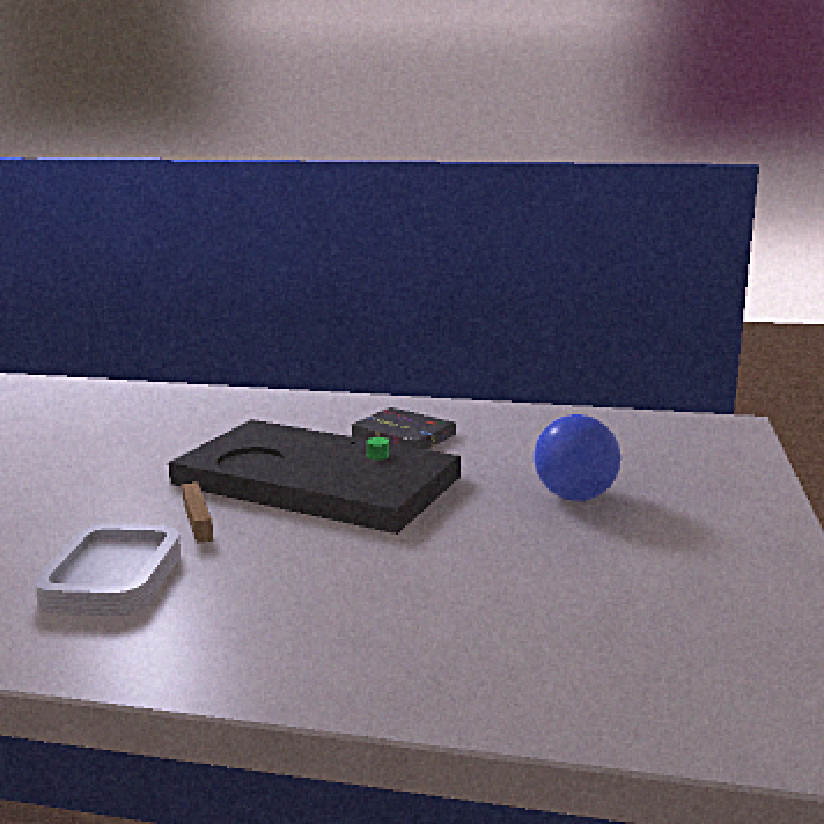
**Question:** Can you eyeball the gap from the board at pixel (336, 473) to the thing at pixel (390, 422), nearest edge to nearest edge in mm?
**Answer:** About 30 mm

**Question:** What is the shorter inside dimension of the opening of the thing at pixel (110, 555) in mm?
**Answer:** About 55 mm

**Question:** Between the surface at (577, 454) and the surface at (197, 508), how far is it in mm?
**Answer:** About 280 mm

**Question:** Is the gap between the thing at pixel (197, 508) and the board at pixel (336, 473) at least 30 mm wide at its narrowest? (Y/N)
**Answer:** N

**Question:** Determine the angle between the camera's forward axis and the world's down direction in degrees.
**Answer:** About 71°

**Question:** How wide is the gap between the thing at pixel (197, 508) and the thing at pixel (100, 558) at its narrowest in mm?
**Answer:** About 14 mm

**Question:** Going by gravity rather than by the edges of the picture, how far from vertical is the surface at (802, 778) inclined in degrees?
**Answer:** About 90°

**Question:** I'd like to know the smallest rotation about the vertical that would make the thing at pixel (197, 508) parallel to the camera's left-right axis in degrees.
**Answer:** About 70°

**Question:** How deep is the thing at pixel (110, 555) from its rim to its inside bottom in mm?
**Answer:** About 8 mm

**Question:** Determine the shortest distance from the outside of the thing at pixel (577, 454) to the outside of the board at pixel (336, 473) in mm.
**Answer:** About 65 mm

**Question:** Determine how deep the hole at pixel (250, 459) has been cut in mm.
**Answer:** About 5 mm

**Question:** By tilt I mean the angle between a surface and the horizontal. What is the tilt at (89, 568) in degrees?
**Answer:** About 1°

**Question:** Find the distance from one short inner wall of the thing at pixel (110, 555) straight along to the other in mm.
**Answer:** About 75 mm

